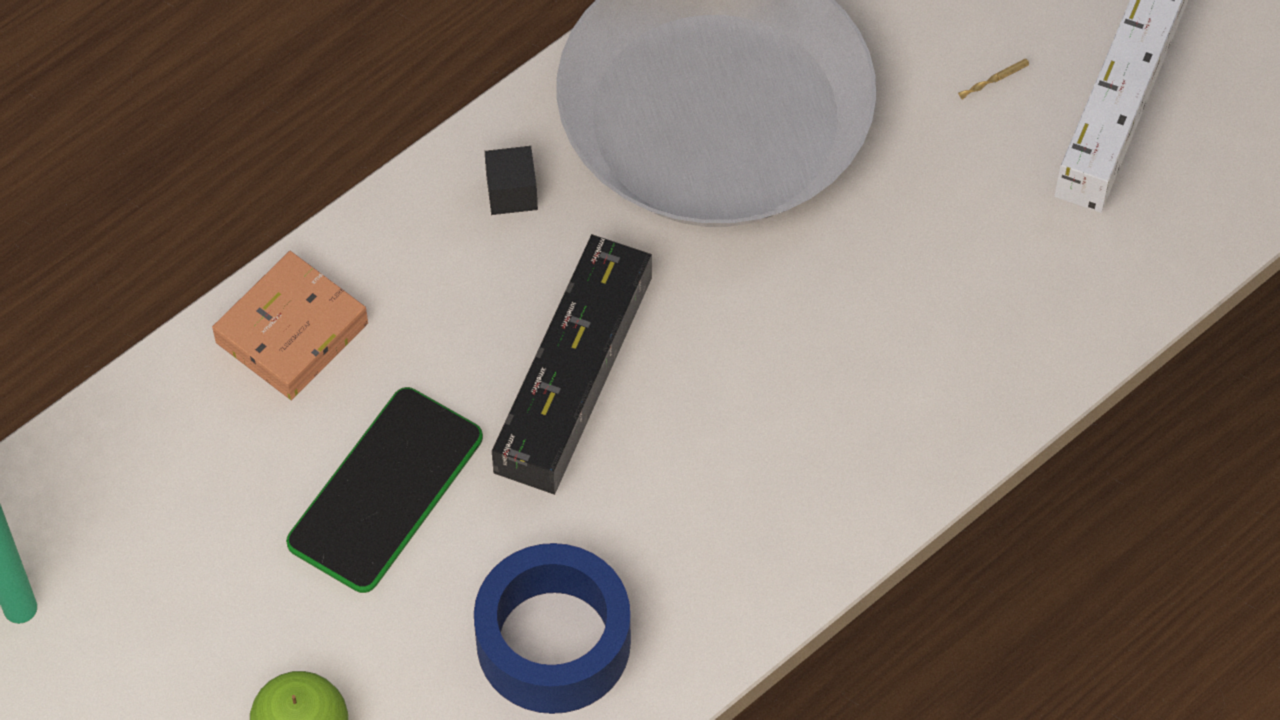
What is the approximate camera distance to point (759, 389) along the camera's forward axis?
8.255 feet

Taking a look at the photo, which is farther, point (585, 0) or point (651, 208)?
point (585, 0)

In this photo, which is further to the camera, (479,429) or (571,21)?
(571,21)

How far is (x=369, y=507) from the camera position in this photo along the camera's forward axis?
246.1 cm

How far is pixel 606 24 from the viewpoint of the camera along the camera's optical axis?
2636 mm

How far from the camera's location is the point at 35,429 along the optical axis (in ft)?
8.206

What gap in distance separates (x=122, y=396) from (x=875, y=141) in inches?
23.48

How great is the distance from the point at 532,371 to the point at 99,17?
1.318 metres

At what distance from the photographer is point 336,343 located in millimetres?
2516

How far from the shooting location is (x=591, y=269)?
2522mm

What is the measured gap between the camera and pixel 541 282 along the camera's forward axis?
8.398 ft

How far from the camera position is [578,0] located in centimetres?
365.5

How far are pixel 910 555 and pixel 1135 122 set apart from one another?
39.4 centimetres

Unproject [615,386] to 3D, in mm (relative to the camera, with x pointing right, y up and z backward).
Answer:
(-18, -19, -2517)

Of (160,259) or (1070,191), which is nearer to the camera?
(1070,191)

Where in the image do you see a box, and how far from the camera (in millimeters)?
(290, 325), 2512 millimeters

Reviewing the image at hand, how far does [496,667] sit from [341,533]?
0.169 meters

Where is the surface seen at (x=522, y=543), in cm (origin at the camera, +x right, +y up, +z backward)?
(-8.4, -13.0, -245.7)
